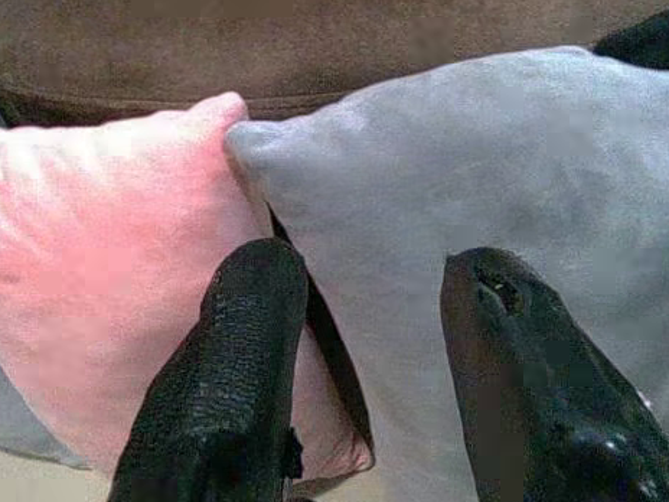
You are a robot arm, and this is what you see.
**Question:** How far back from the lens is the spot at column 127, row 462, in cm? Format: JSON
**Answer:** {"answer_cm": 6.0}

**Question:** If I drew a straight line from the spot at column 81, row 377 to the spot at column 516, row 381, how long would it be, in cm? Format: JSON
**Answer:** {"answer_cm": 38.6}

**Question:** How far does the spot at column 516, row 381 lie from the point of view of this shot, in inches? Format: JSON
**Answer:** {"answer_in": 2.7}

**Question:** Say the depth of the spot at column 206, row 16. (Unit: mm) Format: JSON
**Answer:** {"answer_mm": 353}

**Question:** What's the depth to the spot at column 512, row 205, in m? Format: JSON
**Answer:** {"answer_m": 0.272}

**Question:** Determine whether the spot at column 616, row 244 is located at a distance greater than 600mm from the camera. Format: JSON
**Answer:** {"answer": false}

